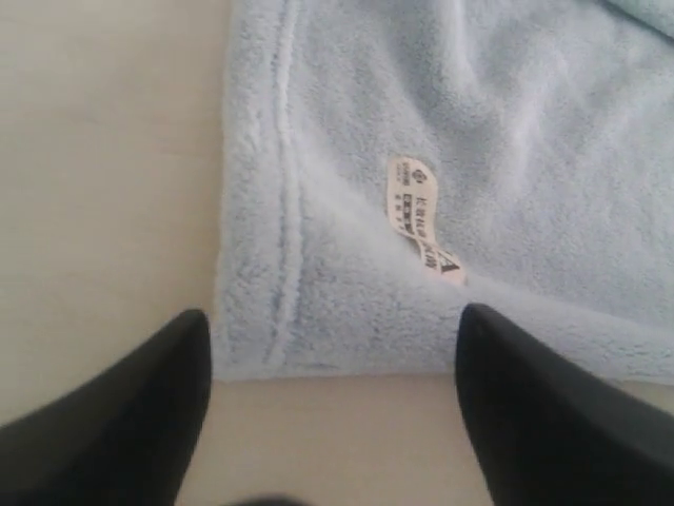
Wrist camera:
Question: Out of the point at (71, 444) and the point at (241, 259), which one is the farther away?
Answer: That would be the point at (241, 259).

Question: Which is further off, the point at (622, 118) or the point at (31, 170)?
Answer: I'd go with the point at (622, 118).

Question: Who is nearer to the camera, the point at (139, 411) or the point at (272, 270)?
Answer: The nearer one is the point at (139, 411).

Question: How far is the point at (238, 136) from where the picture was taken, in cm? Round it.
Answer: 16 cm, roughly.

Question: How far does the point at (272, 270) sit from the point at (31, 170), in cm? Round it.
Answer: roughly 8 cm

